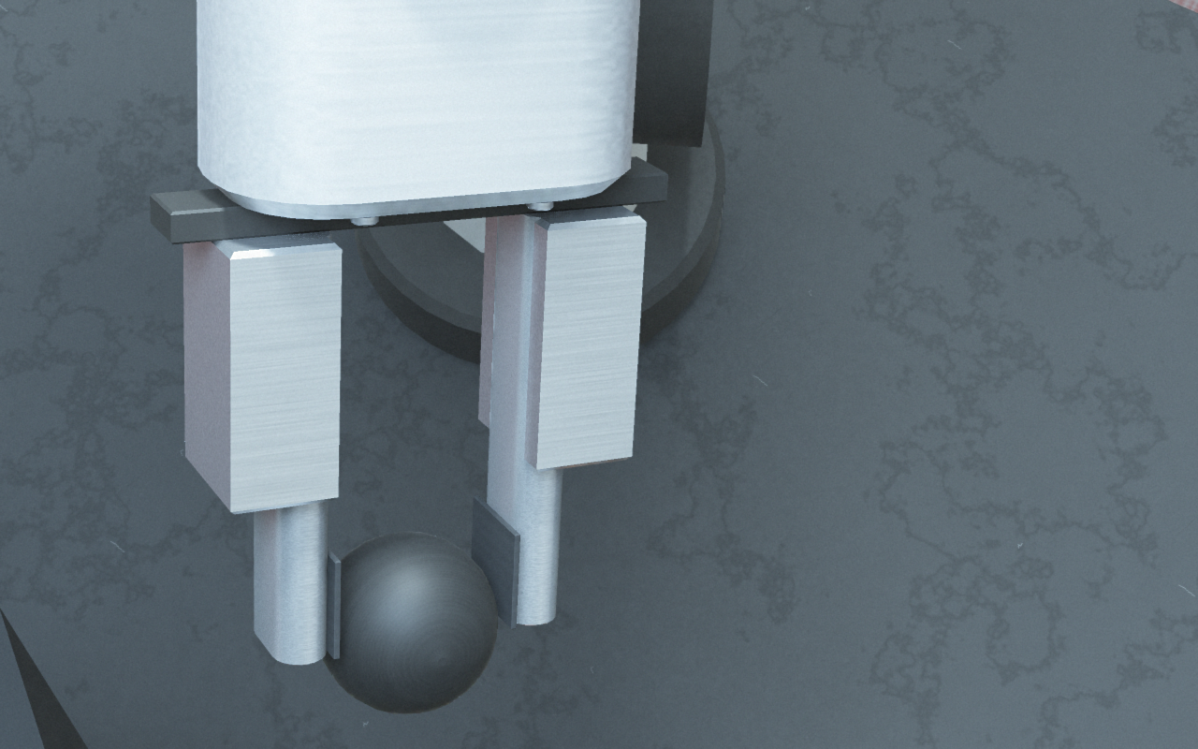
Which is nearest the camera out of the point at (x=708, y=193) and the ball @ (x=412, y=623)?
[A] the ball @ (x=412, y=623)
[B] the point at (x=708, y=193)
[A]
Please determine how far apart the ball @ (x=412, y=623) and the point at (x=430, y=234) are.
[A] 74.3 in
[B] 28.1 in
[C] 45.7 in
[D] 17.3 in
[D]
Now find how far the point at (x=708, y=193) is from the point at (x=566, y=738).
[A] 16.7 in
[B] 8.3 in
[B]
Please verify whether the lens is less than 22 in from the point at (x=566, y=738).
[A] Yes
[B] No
[B]
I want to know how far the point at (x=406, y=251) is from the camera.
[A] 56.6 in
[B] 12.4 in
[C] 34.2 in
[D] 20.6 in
[C]
